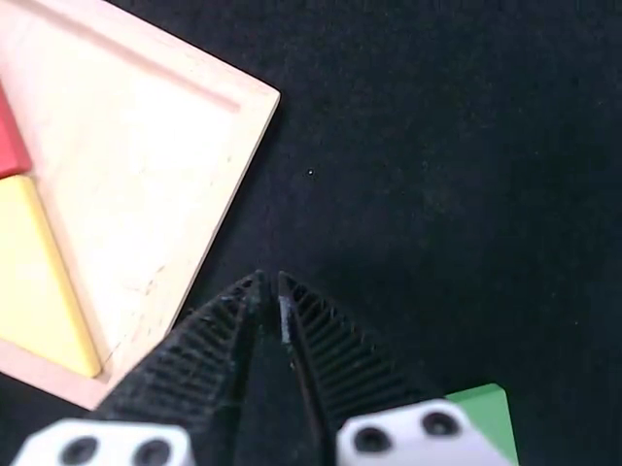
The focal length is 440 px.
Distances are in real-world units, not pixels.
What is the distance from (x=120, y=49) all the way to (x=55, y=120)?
0.03 metres

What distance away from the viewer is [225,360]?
3.81 inches

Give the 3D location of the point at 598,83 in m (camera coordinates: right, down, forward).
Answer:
(0.111, -0.060, 0.175)

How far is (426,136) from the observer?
0.534 feet

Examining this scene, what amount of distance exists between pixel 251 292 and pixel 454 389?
0.09 meters

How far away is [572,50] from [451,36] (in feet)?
0.17

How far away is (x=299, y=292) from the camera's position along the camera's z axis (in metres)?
0.13

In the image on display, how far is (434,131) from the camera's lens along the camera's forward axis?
16.3 centimetres

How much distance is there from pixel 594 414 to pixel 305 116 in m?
0.16

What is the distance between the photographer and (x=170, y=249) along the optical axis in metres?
0.15

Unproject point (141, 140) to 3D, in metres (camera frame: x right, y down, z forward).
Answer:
(-0.063, -0.033, 0.155)

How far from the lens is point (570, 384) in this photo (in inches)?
6.57

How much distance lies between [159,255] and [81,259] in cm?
2.5

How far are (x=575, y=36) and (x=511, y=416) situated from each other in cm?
14.9

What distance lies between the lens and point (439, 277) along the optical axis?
6.53 inches

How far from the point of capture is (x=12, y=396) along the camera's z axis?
149mm

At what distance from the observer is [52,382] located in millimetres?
147

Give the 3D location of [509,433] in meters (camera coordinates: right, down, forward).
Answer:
(0.069, 0.073, 0.160)
